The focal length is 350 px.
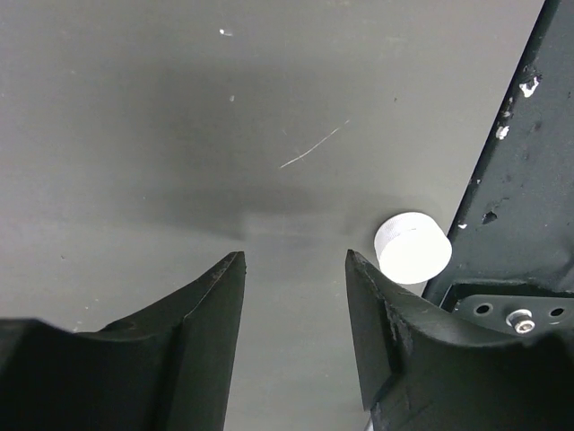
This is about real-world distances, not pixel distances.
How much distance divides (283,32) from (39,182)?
0.113 metres

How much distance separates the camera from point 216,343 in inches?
3.92

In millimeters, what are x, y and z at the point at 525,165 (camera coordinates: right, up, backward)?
(95, 20, -141)

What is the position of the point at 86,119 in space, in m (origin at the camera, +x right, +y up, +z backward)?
(-0.075, 0.035, -0.126)

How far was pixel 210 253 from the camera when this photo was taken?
0.164 metres

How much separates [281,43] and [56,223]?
0.398 ft

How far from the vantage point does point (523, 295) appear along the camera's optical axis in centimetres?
17.2

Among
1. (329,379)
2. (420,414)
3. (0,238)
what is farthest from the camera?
(329,379)

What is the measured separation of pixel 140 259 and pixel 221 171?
0.062 metres

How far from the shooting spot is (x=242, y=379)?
0.734 feet

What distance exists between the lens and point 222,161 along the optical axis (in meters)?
0.137

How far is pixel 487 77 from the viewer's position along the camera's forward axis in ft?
0.402

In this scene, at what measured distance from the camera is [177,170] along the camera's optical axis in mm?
139

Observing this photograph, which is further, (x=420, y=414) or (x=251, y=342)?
(x=251, y=342)

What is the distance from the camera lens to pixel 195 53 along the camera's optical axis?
115 millimetres

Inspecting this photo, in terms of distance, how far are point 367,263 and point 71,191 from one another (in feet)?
0.403

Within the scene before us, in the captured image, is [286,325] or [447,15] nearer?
[447,15]

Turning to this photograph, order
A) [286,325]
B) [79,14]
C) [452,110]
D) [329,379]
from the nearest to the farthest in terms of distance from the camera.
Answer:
[79,14] → [452,110] → [286,325] → [329,379]

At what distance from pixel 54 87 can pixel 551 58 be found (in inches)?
6.72

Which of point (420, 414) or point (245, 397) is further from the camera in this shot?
point (245, 397)

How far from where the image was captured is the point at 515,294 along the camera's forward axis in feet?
0.566

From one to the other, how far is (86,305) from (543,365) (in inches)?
7.86

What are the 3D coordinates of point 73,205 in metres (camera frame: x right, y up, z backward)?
(-0.092, 0.005, -0.147)
